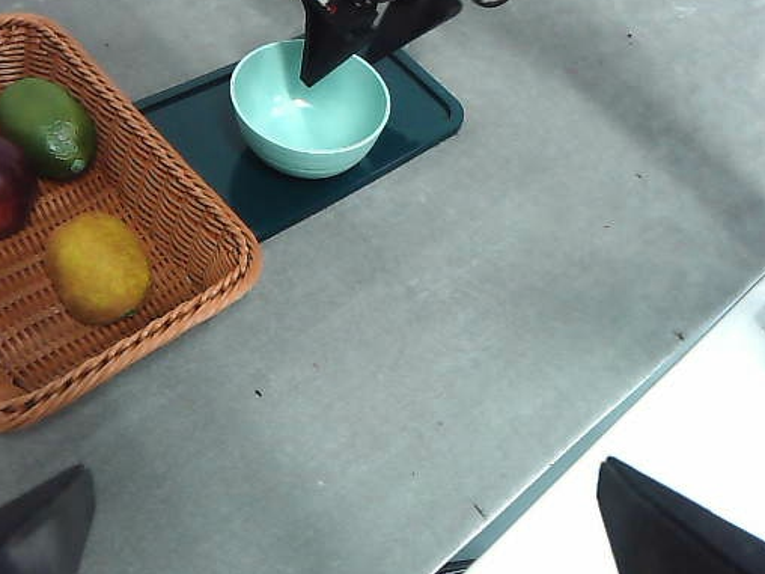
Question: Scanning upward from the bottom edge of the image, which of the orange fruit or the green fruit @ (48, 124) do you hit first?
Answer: the orange fruit

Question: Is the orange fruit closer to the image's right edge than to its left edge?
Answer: no

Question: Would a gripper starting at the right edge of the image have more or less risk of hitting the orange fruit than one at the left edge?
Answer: less

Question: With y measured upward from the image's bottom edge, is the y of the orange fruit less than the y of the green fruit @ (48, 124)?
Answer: yes

